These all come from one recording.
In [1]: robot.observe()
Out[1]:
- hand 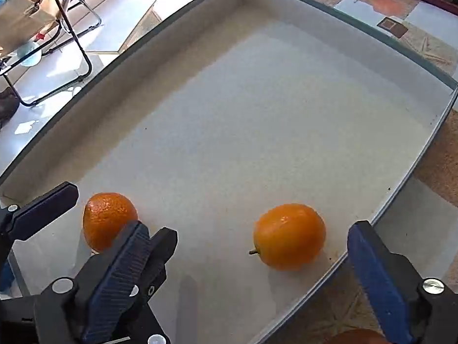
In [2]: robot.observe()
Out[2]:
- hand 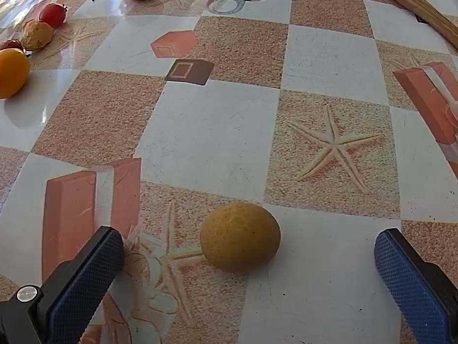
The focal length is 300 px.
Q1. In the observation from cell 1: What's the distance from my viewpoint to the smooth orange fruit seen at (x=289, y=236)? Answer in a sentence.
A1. The camera's distance to the smooth orange fruit seen at (x=289, y=236) comes out to 5.2 in.

